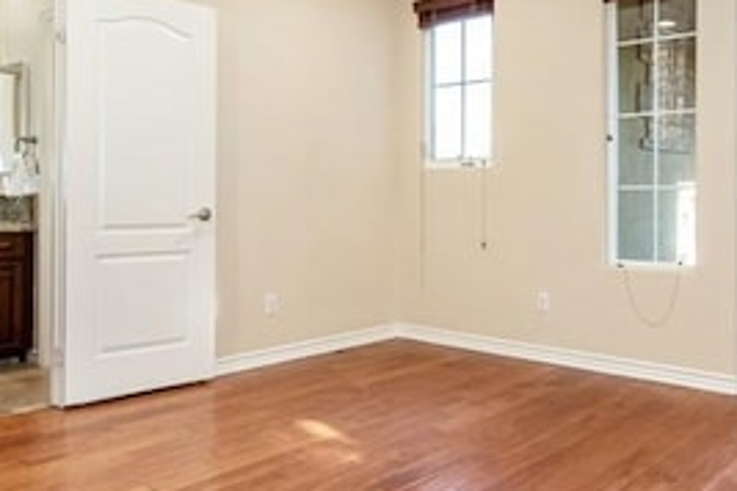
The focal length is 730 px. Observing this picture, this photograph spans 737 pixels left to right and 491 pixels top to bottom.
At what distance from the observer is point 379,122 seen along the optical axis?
17.6ft

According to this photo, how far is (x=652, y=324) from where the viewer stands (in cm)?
401

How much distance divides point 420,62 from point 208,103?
1660 mm

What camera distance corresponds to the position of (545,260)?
455cm

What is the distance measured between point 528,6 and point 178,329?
2.86m

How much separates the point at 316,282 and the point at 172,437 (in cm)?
178

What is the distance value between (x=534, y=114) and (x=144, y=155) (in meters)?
2.27

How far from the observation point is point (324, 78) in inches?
198

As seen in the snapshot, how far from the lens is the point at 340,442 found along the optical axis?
3.25 metres

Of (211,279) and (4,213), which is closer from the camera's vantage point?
(211,279)

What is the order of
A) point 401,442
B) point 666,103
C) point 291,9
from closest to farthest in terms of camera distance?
1. point 401,442
2. point 666,103
3. point 291,9

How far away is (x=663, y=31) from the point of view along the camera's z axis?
394cm

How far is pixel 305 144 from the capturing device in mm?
4949

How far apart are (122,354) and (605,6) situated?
3.30 metres

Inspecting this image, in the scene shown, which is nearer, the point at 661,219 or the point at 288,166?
the point at 661,219

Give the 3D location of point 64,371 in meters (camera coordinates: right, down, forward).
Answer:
(-1.42, 0.60, 3.97)

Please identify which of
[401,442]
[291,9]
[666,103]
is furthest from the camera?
[291,9]

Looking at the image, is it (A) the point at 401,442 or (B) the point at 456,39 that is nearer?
(A) the point at 401,442

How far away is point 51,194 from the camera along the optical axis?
4.53m

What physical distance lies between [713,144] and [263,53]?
2.76 m

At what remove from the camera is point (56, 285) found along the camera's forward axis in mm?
4196

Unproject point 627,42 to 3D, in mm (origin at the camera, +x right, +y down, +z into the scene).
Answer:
(1555, -1215, 4115)

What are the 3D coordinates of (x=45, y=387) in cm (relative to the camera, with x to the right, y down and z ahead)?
(-171, 77, 450)
